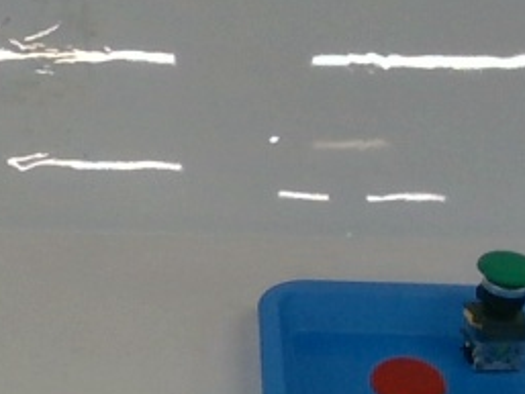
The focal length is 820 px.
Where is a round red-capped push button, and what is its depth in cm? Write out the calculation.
Pixel: (405, 384)
Edge pixels: (370, 385), (444, 385)
Size in pixels = 444 − 370 = 74 px
Actual size ≈ 3.8 cm
Distance = focal length × actual size ÷ size in pixels = 820 × 3.8 ÷ 74 = 42.1 cm
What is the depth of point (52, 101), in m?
0.738
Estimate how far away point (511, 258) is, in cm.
53.1
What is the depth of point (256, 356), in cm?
57.5
